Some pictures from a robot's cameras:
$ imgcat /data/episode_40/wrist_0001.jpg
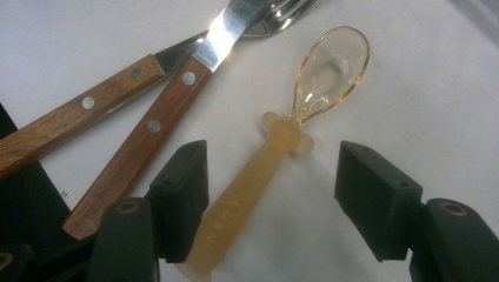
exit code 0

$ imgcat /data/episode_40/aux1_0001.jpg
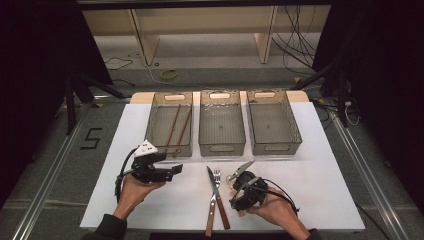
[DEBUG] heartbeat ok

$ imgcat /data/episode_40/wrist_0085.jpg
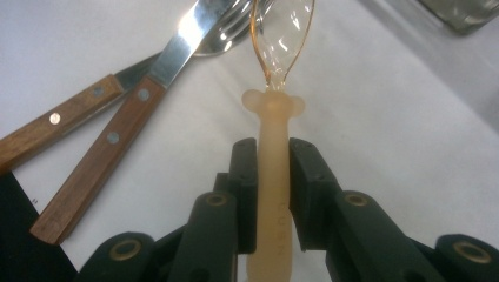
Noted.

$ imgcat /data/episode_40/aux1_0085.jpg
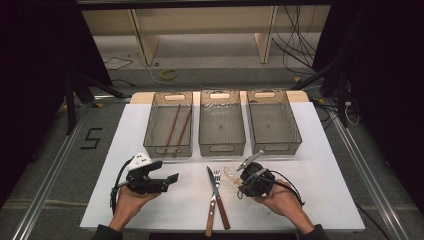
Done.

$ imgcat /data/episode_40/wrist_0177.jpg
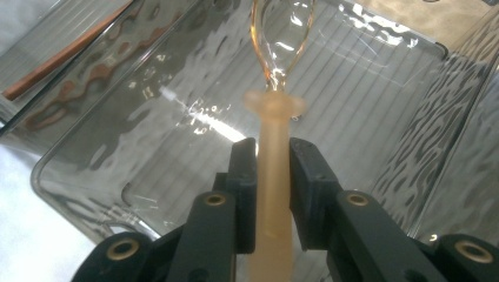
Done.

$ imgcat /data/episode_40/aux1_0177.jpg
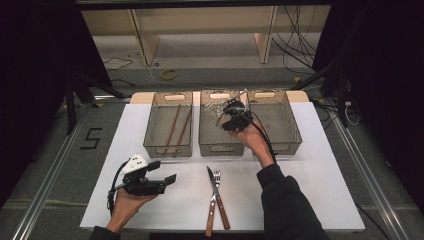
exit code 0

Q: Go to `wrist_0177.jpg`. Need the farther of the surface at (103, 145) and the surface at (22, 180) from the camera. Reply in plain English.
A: That would be the surface at (22, 180).
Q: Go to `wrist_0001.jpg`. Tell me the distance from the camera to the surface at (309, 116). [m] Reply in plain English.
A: 0.121 m from the camera.
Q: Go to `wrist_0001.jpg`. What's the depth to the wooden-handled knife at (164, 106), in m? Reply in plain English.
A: Its depth is about 0.117 m.
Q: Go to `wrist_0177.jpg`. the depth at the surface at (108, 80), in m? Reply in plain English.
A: Looks like 0.157 m.
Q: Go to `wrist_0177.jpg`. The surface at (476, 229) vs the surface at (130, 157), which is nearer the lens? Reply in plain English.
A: The closer one is the surface at (476, 229).
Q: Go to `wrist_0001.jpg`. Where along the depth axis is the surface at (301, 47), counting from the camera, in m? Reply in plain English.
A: The camera is 0.132 m from the surface at (301, 47).
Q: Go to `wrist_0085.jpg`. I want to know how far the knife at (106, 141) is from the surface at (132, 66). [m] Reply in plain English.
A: About 0.044 m apart.
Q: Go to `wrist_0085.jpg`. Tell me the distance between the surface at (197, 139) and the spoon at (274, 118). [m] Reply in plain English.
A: Roughly 0.070 m in a straight line.
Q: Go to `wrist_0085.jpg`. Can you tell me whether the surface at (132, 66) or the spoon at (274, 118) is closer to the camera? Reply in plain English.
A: It looks like the spoon at (274, 118) is nearer.
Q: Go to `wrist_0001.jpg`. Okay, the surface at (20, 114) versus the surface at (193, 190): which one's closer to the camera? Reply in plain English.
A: The surface at (193, 190) is in front.
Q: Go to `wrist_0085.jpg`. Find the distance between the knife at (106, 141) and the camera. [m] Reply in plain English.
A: 0.131 m or so.
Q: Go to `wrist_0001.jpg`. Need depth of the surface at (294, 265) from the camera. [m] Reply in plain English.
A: 0.120 m.
